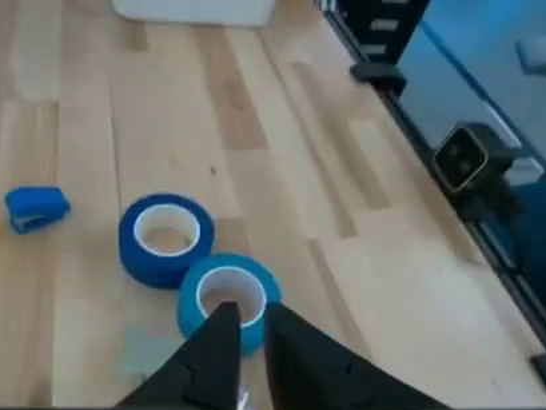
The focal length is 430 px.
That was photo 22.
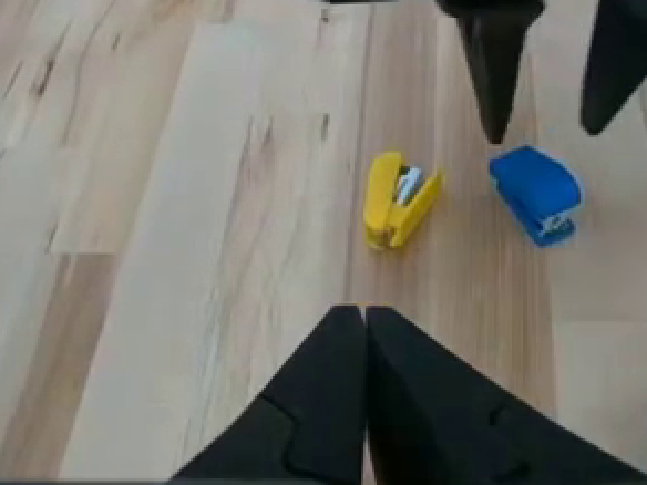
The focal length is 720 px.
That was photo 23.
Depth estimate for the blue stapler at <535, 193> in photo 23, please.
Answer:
About 27.3 centimeters
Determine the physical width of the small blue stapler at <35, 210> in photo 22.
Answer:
About 3.8 centimeters
